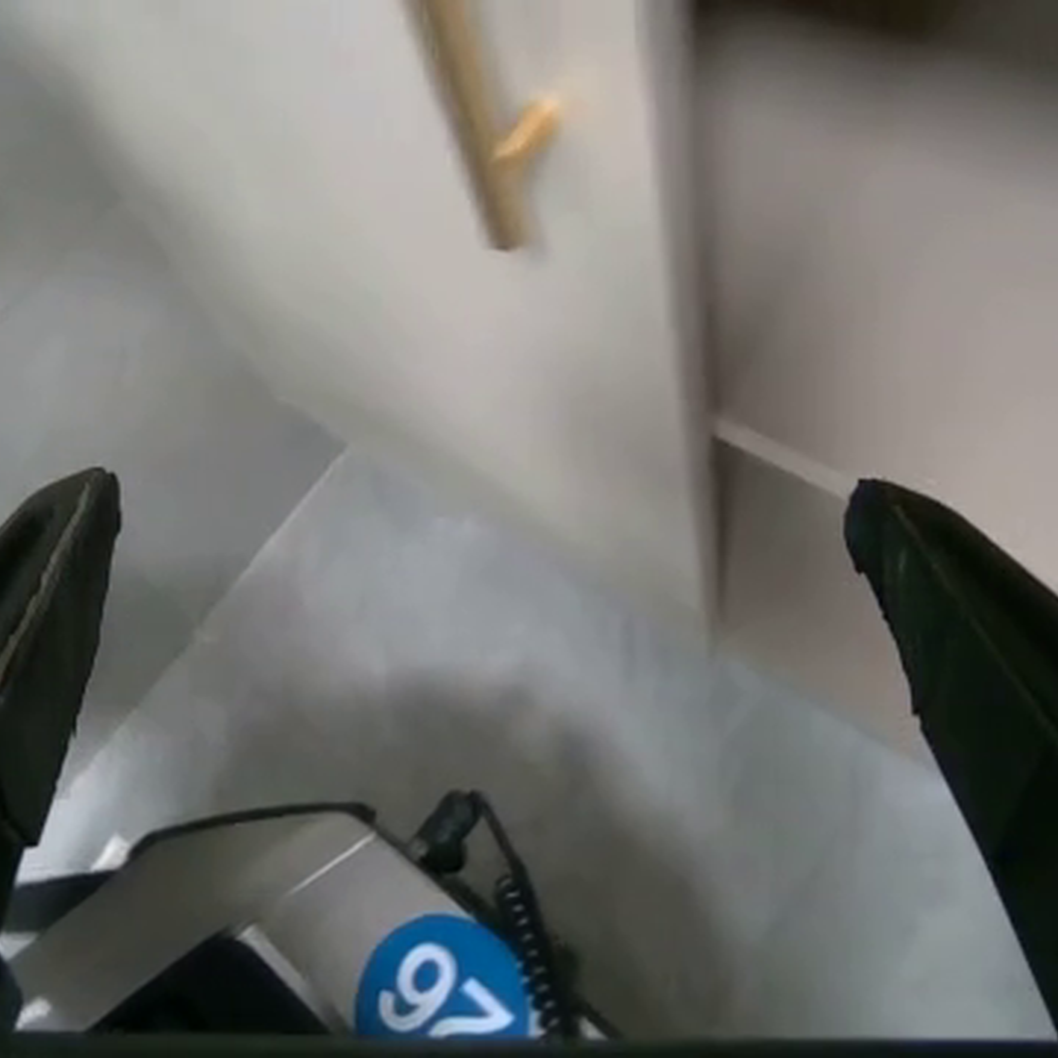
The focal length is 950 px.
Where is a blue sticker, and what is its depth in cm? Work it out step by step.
Location: (439, 985)
Edge pixels: (362, 975), (521, 975)
Size in the image = 521 - 362 = 159 px
Physical size ≈ 9.0 cm
Distance from the camera = focal length × physical size / size in the image = 950 × 9.0 / 159 = 53.8 cm
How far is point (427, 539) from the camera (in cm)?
89.7
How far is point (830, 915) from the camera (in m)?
0.68
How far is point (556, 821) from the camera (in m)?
0.77
